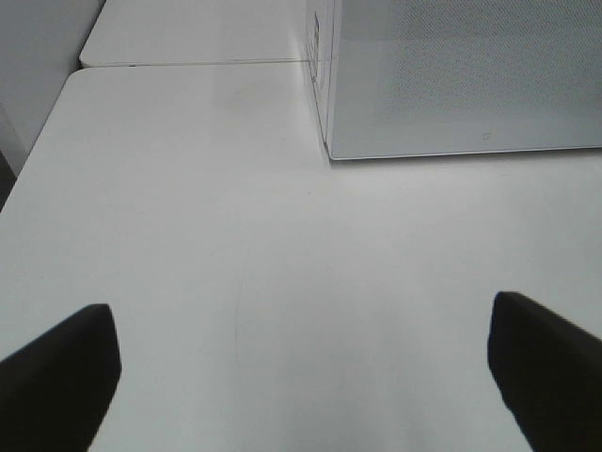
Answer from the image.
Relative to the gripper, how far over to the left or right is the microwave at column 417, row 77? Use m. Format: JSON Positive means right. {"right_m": 0.124}
